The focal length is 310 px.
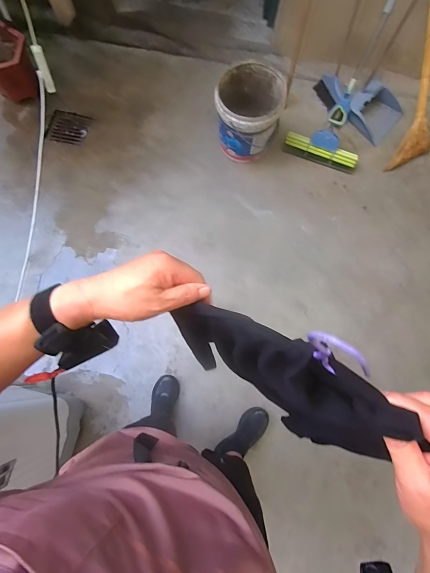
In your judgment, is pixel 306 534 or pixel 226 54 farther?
pixel 226 54

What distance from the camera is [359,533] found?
3.752 ft

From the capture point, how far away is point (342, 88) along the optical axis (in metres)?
1.47

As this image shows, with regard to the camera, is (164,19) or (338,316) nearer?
(338,316)

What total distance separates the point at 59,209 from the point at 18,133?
511 mm

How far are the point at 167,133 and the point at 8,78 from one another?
800mm

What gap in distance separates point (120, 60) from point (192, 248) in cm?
111.0

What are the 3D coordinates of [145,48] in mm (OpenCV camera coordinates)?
(-380, -1310, 1695)

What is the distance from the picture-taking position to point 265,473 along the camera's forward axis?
56.44 inches

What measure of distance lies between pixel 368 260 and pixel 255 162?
0.73m

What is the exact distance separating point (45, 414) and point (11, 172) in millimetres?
1219

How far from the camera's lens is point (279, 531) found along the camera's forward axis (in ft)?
4.36

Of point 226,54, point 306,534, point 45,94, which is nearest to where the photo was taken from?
point 306,534

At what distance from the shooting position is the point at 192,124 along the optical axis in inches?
62.78

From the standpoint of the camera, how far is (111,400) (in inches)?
50.03

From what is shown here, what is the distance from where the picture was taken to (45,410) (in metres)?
1.07

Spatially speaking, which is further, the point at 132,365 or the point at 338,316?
the point at 132,365

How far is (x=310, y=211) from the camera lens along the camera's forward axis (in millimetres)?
1517

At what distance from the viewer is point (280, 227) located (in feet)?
4.97

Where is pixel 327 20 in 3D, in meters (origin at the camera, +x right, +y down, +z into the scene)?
(0.466, -1.103, 1.276)

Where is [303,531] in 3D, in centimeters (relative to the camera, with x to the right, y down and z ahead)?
(36.7, 101.5, 127.7)

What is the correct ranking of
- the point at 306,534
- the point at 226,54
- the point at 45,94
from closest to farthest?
the point at 306,534 < the point at 45,94 < the point at 226,54

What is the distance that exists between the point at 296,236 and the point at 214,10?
1360 mm
